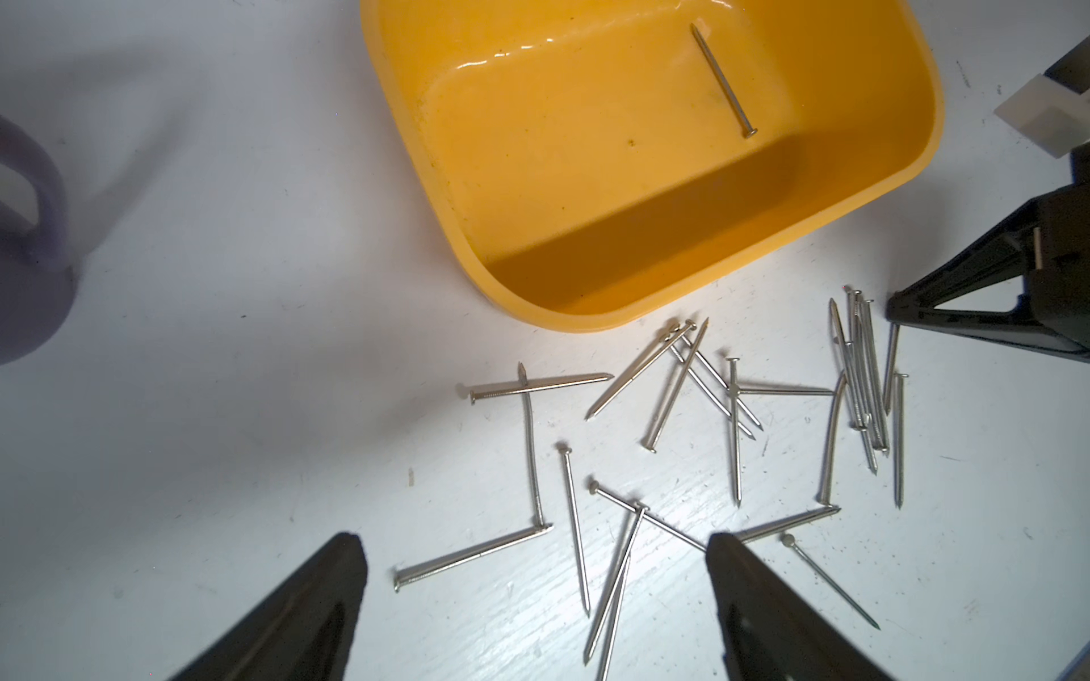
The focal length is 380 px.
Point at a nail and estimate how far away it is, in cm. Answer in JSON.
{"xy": [675, 389], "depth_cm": 20.1}
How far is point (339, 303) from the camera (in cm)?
18.0
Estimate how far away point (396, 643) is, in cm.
16.8
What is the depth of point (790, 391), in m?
0.215
